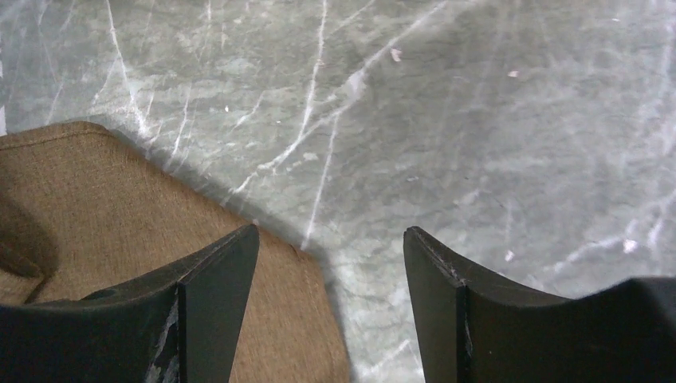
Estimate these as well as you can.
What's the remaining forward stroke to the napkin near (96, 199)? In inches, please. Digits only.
2.2
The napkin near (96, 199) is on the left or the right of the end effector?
left
